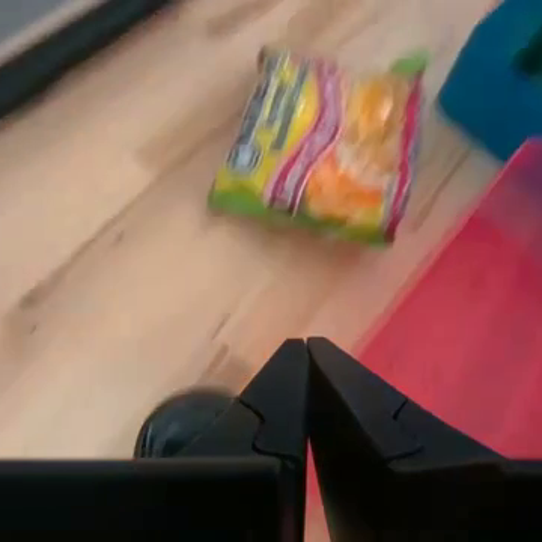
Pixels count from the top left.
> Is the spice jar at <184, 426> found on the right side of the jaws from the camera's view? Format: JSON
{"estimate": false}
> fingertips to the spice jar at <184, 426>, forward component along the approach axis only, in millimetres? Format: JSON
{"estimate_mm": 39}
